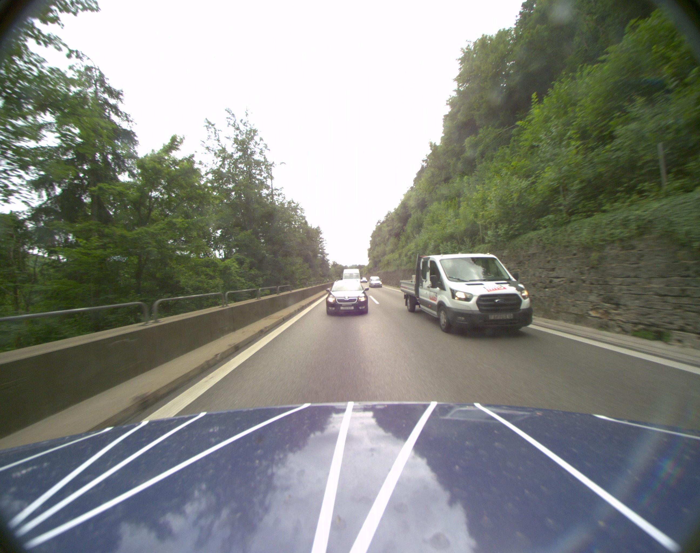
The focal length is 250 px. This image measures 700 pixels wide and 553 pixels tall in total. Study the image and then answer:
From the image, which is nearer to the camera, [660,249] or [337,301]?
[660,249]

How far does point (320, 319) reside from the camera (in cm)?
998

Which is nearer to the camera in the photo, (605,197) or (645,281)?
(645,281)

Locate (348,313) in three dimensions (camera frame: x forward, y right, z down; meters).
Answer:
(11.31, -0.15, 1.57)

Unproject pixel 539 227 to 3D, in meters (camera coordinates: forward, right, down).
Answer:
(9.12, 6.98, -1.93)

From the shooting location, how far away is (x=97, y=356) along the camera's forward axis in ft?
10.5

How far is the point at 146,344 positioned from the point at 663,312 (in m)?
9.46

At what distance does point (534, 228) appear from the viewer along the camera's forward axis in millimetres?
9463

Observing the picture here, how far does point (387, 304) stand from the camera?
14364 mm

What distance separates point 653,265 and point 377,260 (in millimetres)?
72779

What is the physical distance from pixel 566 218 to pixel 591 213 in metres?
0.58

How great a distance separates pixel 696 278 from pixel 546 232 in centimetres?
431

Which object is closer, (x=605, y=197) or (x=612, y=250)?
(x=612, y=250)

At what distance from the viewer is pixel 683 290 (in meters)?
4.64

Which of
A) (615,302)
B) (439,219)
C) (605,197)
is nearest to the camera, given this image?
(615,302)

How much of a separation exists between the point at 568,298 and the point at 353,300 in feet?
24.3

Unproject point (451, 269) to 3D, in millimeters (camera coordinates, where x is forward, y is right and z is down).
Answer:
(10229, 4187, -390)

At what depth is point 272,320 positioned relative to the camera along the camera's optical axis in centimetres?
922

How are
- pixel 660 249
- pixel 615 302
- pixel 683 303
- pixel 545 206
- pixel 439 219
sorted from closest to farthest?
pixel 683 303
pixel 660 249
pixel 615 302
pixel 545 206
pixel 439 219

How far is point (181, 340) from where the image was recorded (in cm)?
472

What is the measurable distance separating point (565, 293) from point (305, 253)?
5041 centimetres

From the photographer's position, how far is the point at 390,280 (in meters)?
40.0

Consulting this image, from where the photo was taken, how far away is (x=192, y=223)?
443 inches
